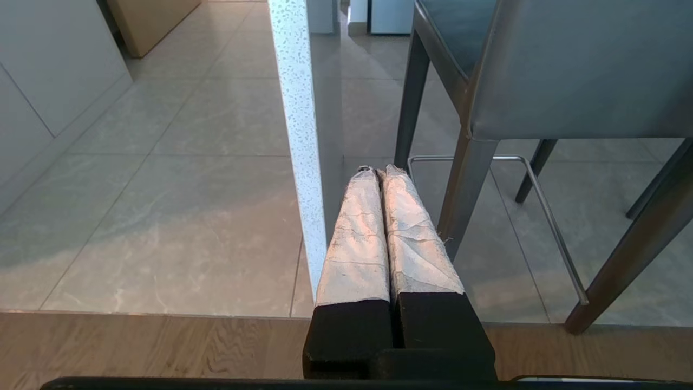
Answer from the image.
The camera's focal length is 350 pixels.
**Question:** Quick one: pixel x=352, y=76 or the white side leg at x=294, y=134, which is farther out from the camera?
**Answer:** pixel x=352, y=76

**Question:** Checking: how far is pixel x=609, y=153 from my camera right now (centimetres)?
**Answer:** 128.3 centimetres

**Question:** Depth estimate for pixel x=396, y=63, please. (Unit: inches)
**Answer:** 71.5 inches

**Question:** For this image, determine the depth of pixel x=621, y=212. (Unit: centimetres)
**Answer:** 107.1 centimetres

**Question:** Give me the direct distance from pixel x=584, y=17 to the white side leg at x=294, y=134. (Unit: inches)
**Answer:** 13.3 inches

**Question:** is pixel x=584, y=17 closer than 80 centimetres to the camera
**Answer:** yes

